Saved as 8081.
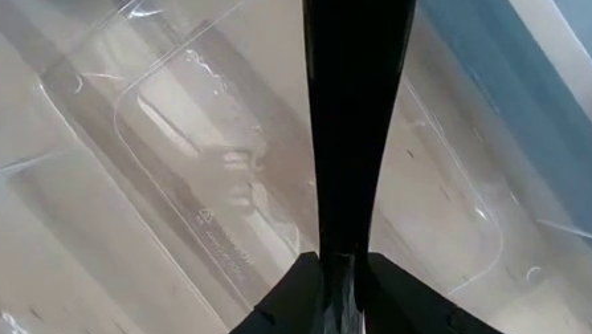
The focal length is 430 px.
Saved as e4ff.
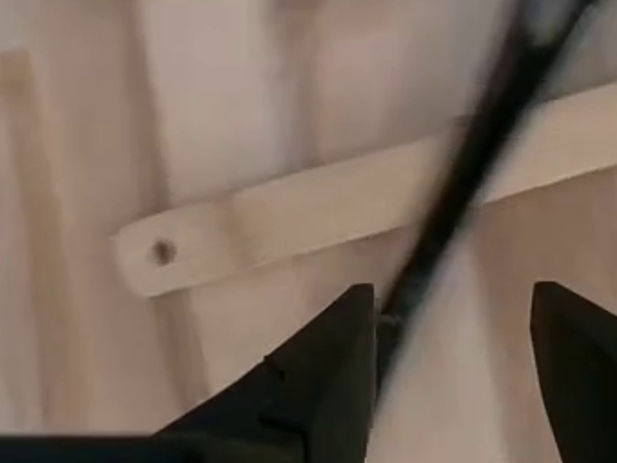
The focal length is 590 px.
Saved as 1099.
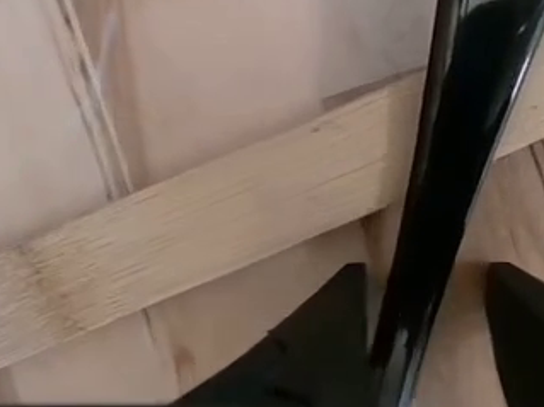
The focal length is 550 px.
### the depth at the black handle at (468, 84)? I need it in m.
About 0.085 m

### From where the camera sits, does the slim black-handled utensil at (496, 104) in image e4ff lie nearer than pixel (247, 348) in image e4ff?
Yep

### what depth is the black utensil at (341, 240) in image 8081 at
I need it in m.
About 0.093 m

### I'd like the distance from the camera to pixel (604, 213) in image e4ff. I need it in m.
About 0.142 m

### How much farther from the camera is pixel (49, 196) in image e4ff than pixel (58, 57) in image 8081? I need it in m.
0.030 m

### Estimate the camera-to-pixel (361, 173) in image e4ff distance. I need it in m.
About 0.162 m

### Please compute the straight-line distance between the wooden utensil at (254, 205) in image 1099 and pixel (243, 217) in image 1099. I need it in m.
About 0.003 m

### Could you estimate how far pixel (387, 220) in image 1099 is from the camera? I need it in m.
About 0.106 m

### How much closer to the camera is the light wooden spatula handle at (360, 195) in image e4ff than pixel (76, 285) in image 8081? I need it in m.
0.030 m

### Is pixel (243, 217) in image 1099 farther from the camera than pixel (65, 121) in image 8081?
Nope

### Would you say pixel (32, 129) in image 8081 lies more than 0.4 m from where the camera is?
Nope

